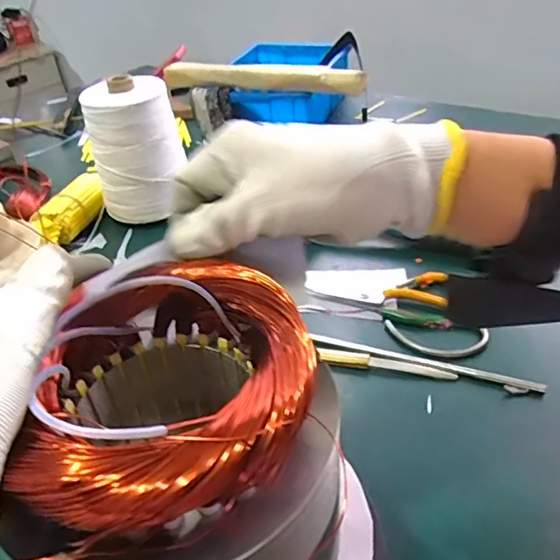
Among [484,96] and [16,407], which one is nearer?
[16,407]

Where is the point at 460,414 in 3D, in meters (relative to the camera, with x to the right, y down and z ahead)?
(0.140, 0.105, 0.409)

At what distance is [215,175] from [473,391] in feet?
0.931

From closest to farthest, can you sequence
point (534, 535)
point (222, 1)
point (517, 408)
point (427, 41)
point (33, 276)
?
point (33, 276) < point (534, 535) < point (517, 408) < point (427, 41) < point (222, 1)

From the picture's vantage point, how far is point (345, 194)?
0.803 ft

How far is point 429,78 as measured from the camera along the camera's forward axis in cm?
169.6

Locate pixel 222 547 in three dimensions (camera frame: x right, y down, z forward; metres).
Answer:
(-0.022, 0.104, 0.205)

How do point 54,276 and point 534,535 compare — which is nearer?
point 54,276

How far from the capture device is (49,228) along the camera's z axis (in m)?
0.619

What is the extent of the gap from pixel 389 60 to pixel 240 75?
40.58 inches

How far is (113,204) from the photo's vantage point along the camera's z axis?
0.672 metres

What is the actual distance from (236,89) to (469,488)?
0.687 m

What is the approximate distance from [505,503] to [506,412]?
0.075m

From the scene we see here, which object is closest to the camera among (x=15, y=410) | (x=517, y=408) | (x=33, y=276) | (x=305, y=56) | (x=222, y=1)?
(x=15, y=410)

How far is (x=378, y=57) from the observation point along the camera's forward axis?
5.544 ft

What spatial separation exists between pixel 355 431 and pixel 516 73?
58.20 inches

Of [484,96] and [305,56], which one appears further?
[484,96]

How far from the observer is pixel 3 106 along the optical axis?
2357 mm

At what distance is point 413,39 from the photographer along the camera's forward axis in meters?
1.560

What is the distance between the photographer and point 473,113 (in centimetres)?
88.7

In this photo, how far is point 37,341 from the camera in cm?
19.7

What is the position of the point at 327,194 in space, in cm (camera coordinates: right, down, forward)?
(2.2, -3.9, 24.1)

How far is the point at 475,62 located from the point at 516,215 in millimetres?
1500
